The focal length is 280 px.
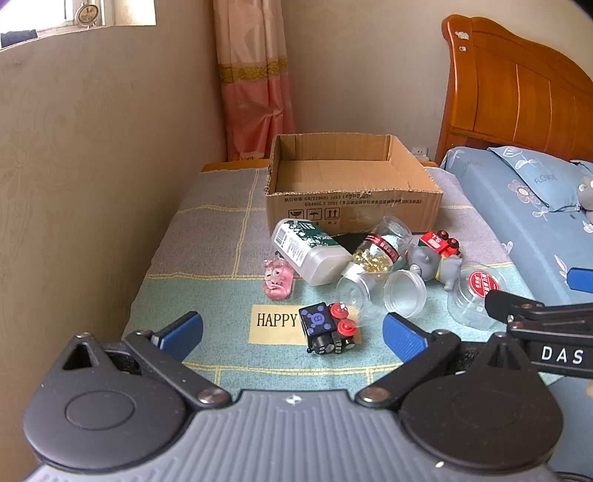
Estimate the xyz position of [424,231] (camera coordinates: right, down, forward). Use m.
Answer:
(0.205, -0.027, 0.402)

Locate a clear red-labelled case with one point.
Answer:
[478,293]

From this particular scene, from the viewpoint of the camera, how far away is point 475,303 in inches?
10.28

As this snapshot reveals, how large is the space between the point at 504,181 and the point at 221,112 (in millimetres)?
1058

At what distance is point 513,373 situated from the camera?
0.181ft

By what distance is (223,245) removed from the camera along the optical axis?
0.394m

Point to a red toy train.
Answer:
(441, 243)

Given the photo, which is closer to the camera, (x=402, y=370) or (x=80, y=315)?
(x=402, y=370)

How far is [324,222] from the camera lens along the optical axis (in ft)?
1.243

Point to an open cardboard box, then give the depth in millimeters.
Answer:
(352, 208), 363 millimeters

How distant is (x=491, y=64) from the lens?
745 millimetres

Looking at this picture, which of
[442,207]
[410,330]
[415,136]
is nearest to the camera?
[410,330]

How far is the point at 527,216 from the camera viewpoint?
2.038 ft

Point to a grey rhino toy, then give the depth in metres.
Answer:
(437,265), 0.302 metres

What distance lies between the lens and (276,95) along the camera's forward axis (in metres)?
0.806

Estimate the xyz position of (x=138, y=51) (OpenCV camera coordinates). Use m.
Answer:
(-0.284, -0.360, 0.346)

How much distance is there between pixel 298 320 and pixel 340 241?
13.3cm

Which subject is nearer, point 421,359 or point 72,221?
point 421,359

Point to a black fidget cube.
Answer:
(328, 328)

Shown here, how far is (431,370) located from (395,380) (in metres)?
0.014

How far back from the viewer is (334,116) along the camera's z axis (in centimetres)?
113.4

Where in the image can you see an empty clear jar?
(393, 293)

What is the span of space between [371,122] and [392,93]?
0.176 metres
